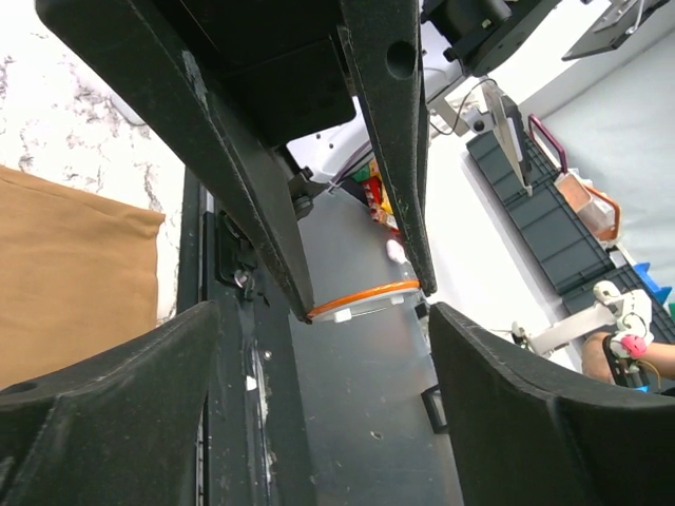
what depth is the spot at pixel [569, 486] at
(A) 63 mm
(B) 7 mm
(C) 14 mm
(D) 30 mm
A
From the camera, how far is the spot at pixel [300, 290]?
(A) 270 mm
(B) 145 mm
B
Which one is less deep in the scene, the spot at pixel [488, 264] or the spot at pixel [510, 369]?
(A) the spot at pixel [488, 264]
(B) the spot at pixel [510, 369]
B
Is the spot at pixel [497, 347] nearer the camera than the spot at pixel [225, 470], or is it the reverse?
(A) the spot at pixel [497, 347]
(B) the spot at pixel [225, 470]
A
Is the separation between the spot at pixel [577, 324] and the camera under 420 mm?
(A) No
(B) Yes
A
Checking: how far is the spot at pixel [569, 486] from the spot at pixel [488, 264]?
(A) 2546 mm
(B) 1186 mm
A
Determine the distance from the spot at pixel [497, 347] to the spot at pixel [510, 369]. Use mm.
14 mm
